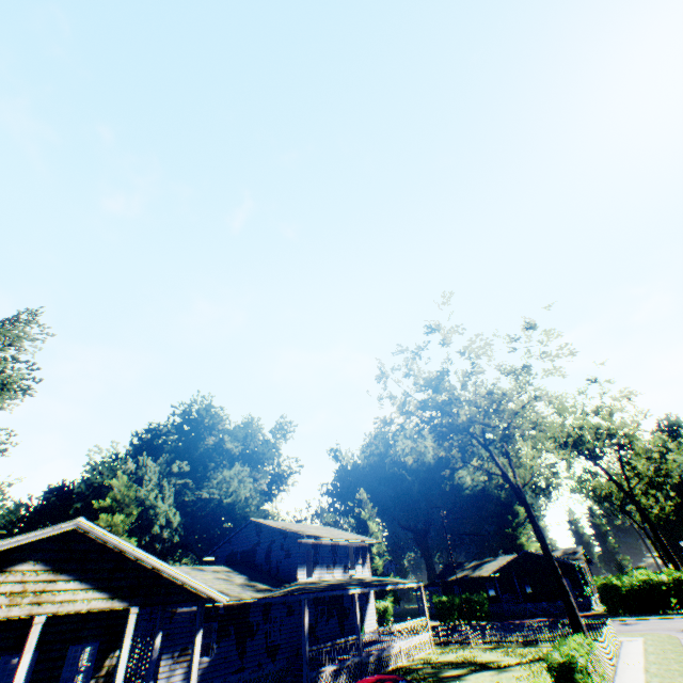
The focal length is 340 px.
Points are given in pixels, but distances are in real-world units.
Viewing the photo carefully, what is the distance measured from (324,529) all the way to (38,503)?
33276 millimetres

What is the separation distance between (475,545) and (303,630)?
70.4 metres

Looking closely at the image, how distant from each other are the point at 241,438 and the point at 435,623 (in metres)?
35.6

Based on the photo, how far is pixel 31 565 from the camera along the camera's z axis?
9.34 meters

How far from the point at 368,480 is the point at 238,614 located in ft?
193

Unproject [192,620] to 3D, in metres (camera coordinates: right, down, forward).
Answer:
(-8.13, 15.23, 18.64)

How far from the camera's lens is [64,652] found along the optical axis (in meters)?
12.6

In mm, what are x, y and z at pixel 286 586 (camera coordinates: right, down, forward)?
(-3780, 16843, 23484)

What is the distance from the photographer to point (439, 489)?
73.4 metres

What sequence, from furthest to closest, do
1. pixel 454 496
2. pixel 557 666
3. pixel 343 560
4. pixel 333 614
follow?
1. pixel 454 496
2. pixel 343 560
3. pixel 333 614
4. pixel 557 666

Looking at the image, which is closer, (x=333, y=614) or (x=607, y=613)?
(x=333, y=614)

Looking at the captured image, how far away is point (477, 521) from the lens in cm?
6738

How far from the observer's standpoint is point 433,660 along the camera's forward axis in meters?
22.9

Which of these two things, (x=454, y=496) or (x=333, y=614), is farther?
(x=454, y=496)

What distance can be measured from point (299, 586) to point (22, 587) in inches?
670

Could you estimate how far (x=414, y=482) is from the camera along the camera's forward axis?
7094 cm

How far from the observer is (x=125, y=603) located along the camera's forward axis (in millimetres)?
10641

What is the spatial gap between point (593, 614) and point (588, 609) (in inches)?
157

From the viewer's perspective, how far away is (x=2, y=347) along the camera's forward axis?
3472 cm

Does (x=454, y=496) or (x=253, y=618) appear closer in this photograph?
(x=253, y=618)

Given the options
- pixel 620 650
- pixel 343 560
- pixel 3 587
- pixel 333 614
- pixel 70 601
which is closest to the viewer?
pixel 3 587

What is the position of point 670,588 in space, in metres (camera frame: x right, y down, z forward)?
(31.27, 23.47, 32.44)

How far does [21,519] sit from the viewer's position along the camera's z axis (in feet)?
132
